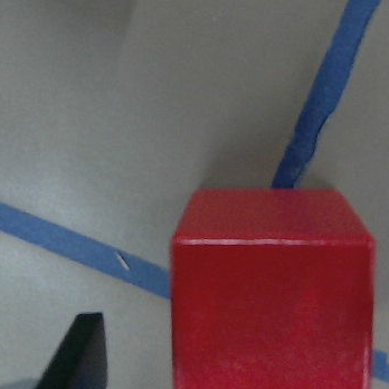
How far the fingers are from the red block seen at (271,300)? Answer in a sentence. Answer: The fingertips are 42 mm from the red block seen at (271,300).
